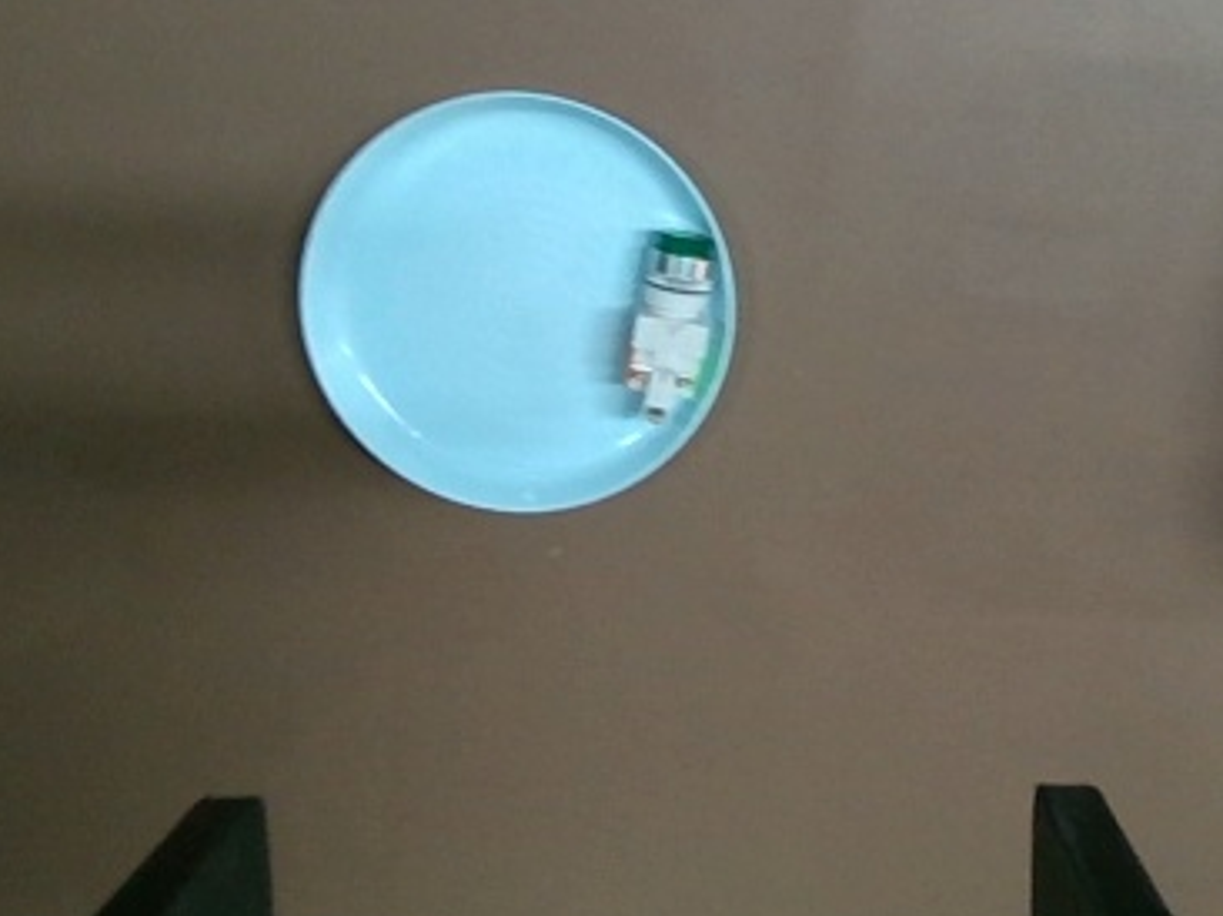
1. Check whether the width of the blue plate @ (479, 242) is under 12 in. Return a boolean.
true
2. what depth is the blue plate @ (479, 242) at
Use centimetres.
Somewhere near 56.4 cm.
